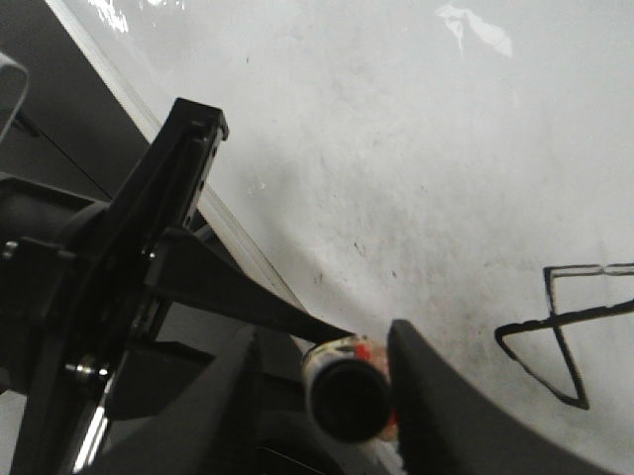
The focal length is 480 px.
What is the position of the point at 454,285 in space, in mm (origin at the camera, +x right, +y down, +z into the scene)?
(56, 25, 205)

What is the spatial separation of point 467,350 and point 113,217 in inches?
5.82

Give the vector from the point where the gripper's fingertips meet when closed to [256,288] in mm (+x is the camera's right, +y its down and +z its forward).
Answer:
(-22, -12, 39)

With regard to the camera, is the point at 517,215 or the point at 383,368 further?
the point at 517,215

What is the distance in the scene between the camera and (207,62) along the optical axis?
32.2 cm

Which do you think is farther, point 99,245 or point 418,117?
point 418,117

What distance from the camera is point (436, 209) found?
207 mm

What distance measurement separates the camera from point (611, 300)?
16.3 centimetres

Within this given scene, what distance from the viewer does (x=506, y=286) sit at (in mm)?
189

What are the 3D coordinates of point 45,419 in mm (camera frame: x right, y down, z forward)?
(-80, 55, 141)

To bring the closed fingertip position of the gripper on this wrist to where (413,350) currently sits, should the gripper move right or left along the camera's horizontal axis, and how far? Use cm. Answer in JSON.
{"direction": "right", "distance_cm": 1.8}

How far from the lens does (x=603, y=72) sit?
6.13 inches

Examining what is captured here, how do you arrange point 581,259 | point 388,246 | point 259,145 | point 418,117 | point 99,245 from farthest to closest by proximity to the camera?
1. point 259,145
2. point 388,246
3. point 418,117
4. point 581,259
5. point 99,245

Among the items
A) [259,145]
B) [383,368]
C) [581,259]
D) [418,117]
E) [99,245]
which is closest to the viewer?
[383,368]

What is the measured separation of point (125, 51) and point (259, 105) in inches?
7.60

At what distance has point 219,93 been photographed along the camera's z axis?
12.46 inches

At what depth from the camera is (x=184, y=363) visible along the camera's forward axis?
0.152m

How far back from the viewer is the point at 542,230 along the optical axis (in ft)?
0.578

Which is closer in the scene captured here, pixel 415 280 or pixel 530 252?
pixel 530 252

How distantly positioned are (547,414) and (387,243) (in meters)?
0.093

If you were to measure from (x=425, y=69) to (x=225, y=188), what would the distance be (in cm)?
16.9

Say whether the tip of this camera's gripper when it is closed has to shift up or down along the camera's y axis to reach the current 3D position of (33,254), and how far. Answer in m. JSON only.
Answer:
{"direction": "up", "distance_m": 0.024}

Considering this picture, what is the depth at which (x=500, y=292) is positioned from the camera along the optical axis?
191 millimetres

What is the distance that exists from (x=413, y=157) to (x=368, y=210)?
36 mm

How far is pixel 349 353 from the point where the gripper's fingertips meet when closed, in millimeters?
10

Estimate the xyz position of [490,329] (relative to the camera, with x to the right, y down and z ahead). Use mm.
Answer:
(68, 41, 196)

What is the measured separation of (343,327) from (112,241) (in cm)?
14.0
